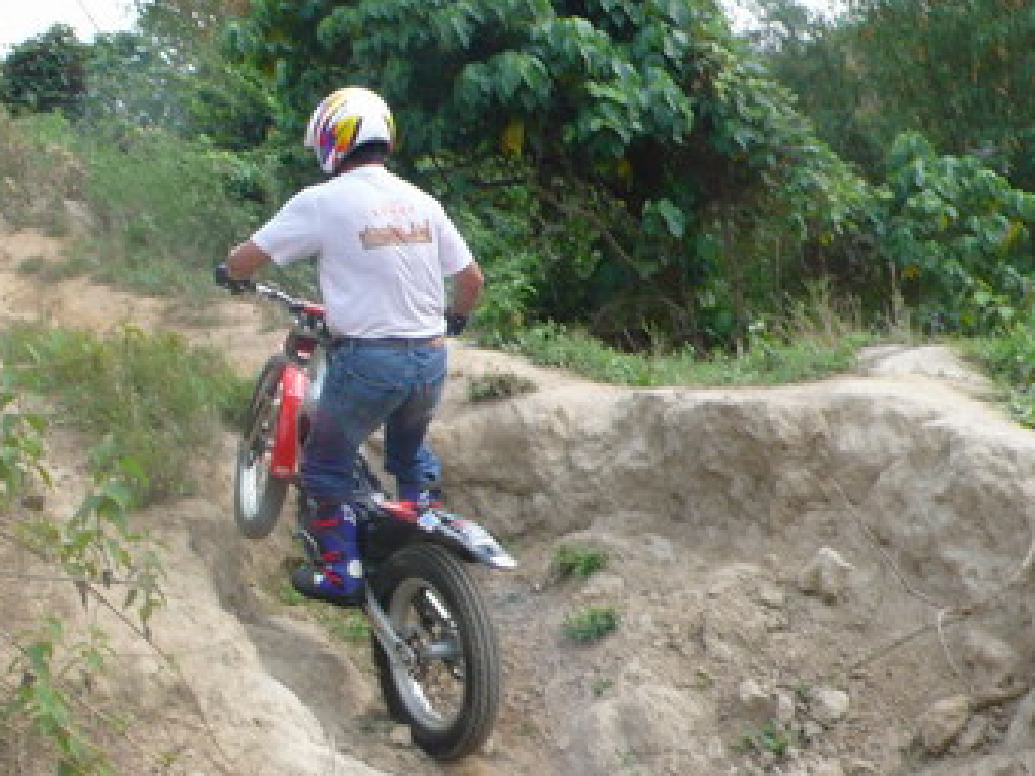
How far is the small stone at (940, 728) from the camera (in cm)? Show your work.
Edge pixels: (967, 695), (920, 749)
True size ≈ 22.8 cm
Apparent size = √((967 - 920)² + (749 - 695)²) = 72 px
Focal length ≈ 1580 px
Distance from the camera = focal length × true size / apparent size = 1580 × 22.8 / 72 = 500.3 cm
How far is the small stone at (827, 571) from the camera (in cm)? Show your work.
Edge pixels: (839, 552), (809, 595)
True size ≈ 19.9 cm
Apparent size = √((839 - 809)² + (595 - 552)²) = 52 px
Distance from the camera = focal length × true size / apparent size = 1580 × 19.9 / 52 = 604.7 cm
